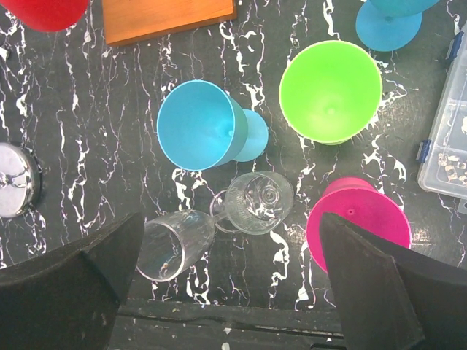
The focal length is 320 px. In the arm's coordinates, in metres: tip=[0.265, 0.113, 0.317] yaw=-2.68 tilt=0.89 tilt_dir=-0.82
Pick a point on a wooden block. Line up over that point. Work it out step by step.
Wooden block: pixel (138, 20)
Going straight down, the gripper lands at: (301, 183)
Offset right in the image ≈ -0.238 m
Offset up in the image ≈ 0.248 m
Image right, in the arm's axes = (cos(yaw), sin(yaw)) = (cos(-2.68), sin(-2.68)) = (-0.895, -0.445)
Image up, in the arm's axes = (-sin(yaw), cos(yaw)) = (0.445, -0.895)
Move = offset right × image right + offset up × image up = -0.238 × (-0.895, -0.445) + 0.248 × (0.445, -0.895) = (0.323, -0.116) m
Goal = tip + move = (0.265, 0.113) + (0.323, -0.116) = (0.588, -0.003) m
Distance to move = √(0.323² + (-0.116)²) = 0.343 m
Lined up to begin with (within 0.02 m)? 0.343 ≥ 0.02, so no
